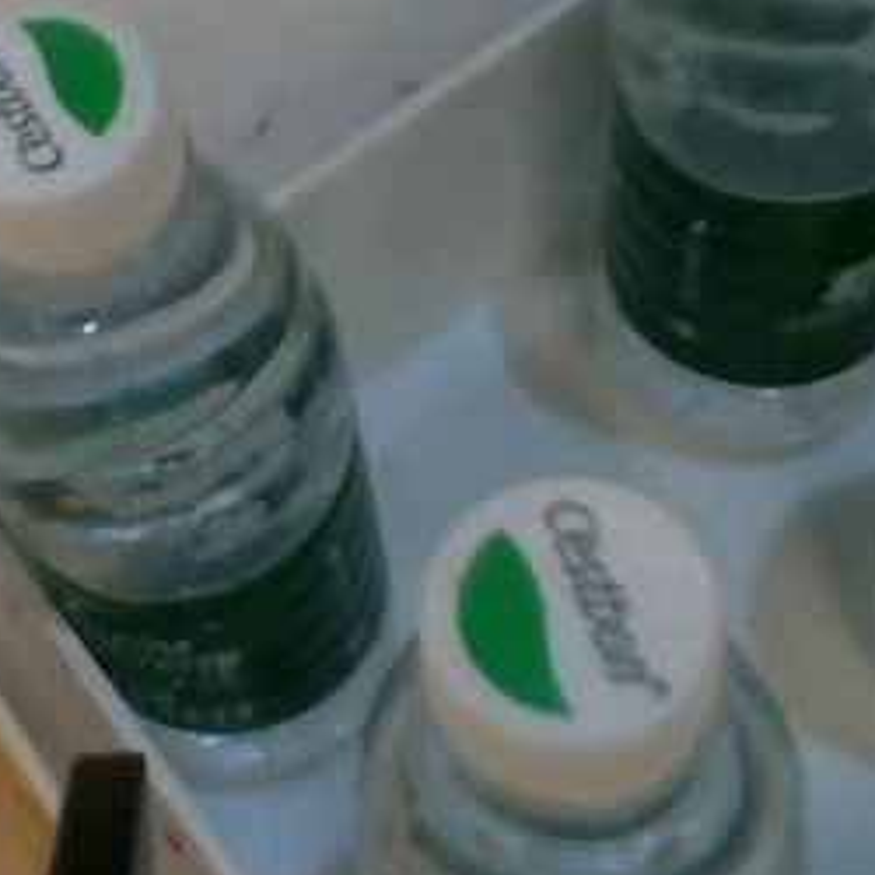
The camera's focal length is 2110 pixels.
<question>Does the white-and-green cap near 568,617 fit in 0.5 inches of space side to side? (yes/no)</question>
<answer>No</answer>
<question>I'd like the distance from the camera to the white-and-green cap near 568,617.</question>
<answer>That's 223 millimeters.</answer>
